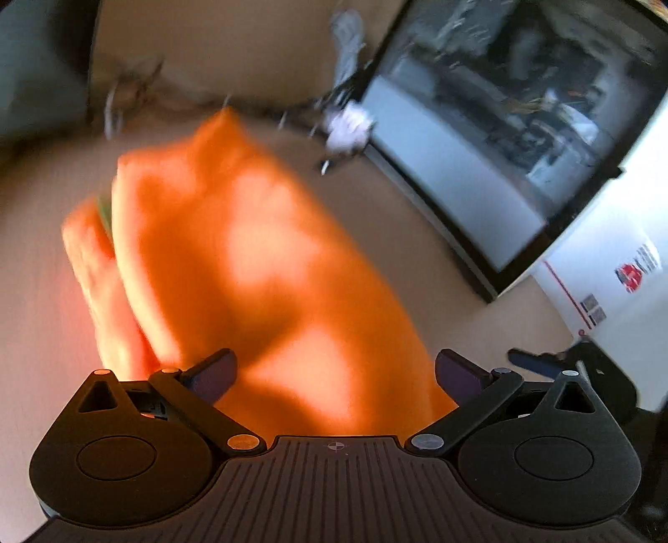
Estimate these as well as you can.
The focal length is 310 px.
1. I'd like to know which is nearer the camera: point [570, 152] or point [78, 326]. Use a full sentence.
Checking point [570, 152] against point [78, 326], the one with less depth is point [78, 326].
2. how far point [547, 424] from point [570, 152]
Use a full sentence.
The 3D distance between point [547, 424] and point [570, 152] comes to 313 millimetres.
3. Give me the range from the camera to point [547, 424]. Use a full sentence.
Point [547, 424] has a depth from the camera of 58 millimetres.
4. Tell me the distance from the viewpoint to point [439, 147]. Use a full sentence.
The camera is separated from point [439, 147] by 361 millimetres.
